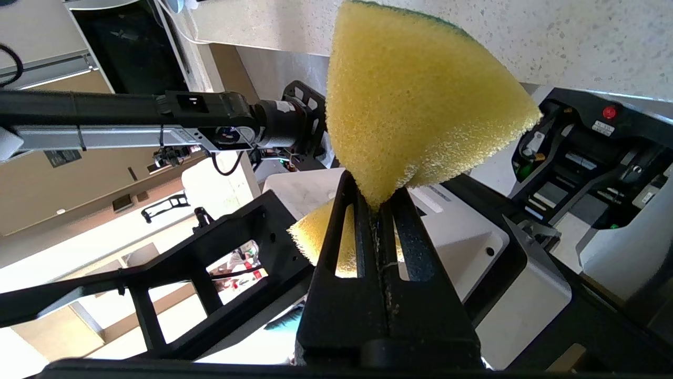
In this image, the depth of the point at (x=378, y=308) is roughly 78 mm.
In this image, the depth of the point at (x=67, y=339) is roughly 2933 mm.
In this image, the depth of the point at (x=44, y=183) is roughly 2698 mm.
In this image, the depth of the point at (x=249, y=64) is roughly 3123 mm.
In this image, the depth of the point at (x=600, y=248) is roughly 915 mm.
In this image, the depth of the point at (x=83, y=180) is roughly 2840 mm.
